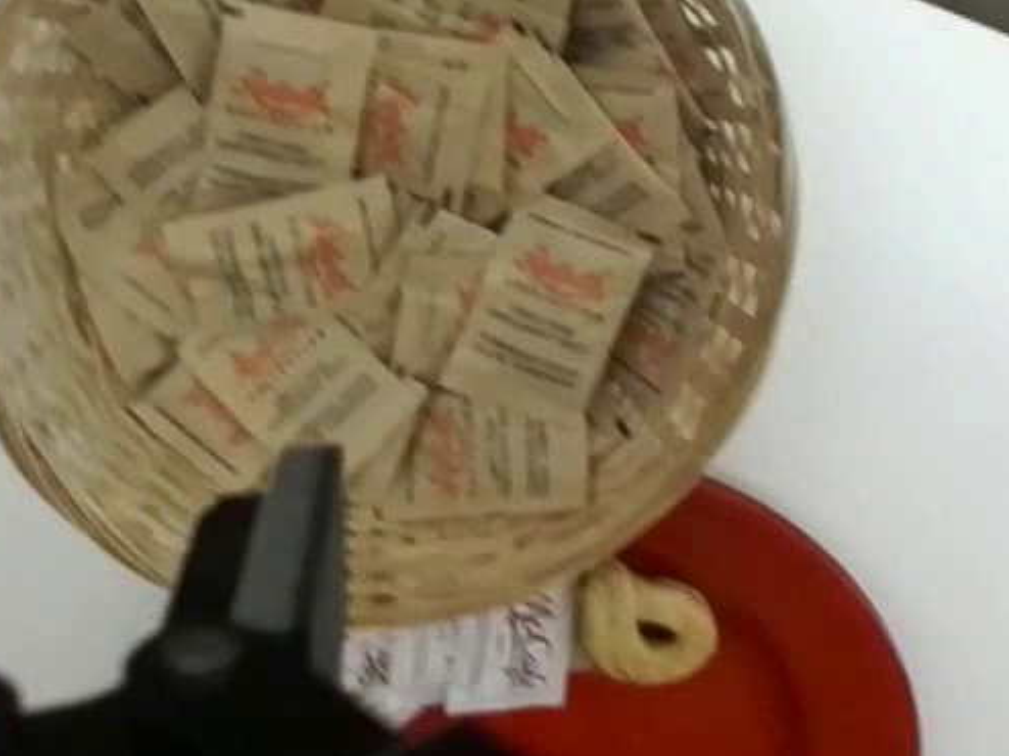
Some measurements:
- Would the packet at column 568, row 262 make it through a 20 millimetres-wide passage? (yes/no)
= No.
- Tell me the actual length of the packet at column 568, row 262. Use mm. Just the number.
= 61
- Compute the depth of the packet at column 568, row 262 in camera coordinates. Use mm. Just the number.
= 427
